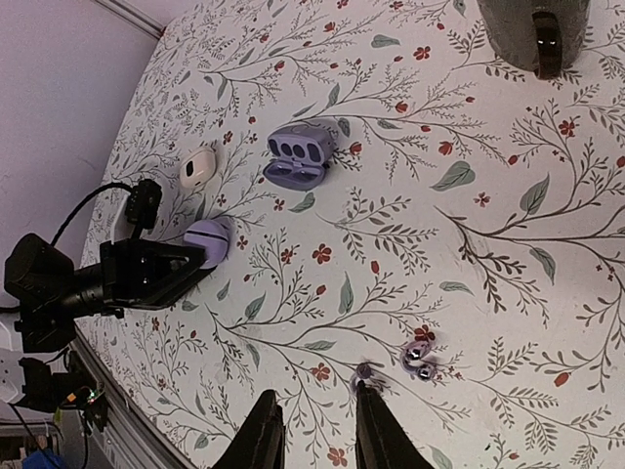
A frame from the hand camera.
What's the z-distance of the spot at pixel x=98, y=342 from the camera? (in mm) Tell me briefly.
Close to 475 mm.
How far apart are the spot at pixel x=203, y=185 and the spot at pixel x=330, y=455 in real space, point to point? (in mm) Tell me briefly.
Approximately 317 mm.
Tell me the distance from the camera to the spot at pixel x=286, y=177. (in mm) Answer in a sentence.
The spot at pixel x=286, y=177 sits about 285 mm away.
The spot at pixel x=295, y=66 from the spot at pixel x=286, y=177, distance? (in mm) Answer in a sentence.
It comes to 149 mm.
If I'm looking through this camera, how far away is the spot at pixel x=481, y=282? (in mm) Tell me briefly.
Around 201 mm.
Which is further into the scene, the spot at pixel x=371, y=448 or the spot at pixel x=295, y=66? Answer in a sentence.
I'd go with the spot at pixel x=295, y=66.
